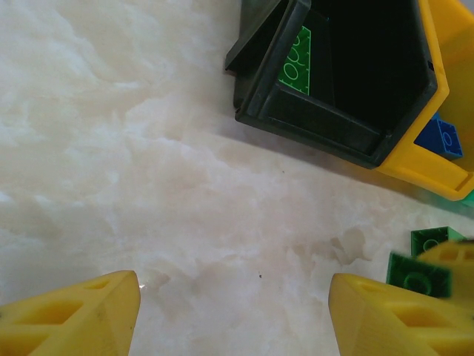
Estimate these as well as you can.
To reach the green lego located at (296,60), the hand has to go right.
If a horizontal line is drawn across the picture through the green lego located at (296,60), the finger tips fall below it.
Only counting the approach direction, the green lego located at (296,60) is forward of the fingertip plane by 0.185m.
